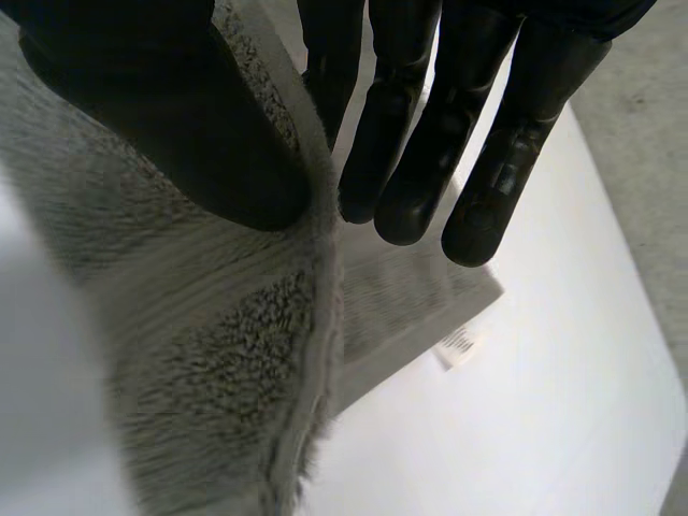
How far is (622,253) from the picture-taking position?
2.002 feet

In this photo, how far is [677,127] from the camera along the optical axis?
21.52 inches

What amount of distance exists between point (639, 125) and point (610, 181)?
8.3 centimetres

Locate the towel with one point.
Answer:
[216, 344]

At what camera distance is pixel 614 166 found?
610 mm

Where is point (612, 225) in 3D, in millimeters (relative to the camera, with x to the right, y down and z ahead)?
(396, -43, 612)

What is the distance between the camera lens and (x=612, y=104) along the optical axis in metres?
0.593

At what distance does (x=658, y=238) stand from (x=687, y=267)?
0.170 ft

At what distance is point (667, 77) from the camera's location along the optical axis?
54.3cm

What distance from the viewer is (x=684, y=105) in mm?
537

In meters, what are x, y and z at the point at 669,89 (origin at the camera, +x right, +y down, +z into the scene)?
(0.427, -0.214, 0.544)

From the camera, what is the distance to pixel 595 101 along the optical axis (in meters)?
0.607

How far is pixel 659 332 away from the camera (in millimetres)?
611
